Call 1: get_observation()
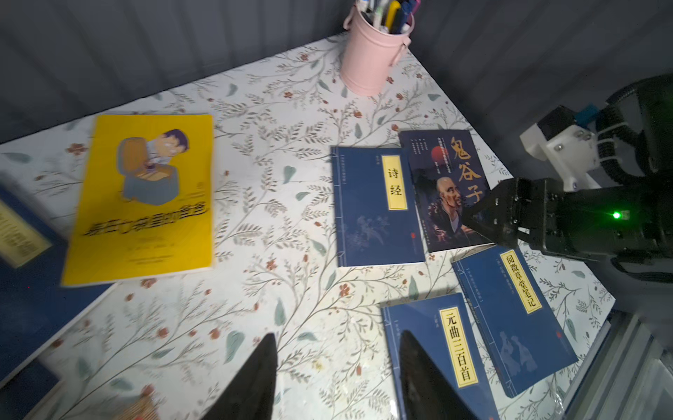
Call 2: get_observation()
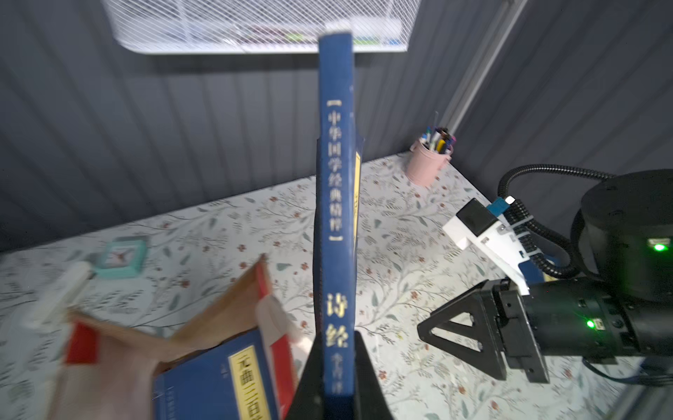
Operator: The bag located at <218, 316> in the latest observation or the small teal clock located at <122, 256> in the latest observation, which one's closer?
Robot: bag
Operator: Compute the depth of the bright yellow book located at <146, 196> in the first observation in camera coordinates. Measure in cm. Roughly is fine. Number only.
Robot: 30
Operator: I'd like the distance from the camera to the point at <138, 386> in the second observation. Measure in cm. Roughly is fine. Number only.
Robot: 25
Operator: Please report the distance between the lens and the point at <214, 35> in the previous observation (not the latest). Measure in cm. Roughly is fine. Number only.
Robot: 36
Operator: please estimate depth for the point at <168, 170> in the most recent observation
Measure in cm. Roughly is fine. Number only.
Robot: 49
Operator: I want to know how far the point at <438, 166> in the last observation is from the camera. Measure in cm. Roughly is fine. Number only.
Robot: 67
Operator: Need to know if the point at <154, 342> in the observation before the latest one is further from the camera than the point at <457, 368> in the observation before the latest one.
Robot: No.
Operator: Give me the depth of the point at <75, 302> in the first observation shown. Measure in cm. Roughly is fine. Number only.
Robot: 25
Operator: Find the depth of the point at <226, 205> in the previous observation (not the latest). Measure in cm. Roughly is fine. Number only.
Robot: 33
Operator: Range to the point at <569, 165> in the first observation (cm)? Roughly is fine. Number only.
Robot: 24
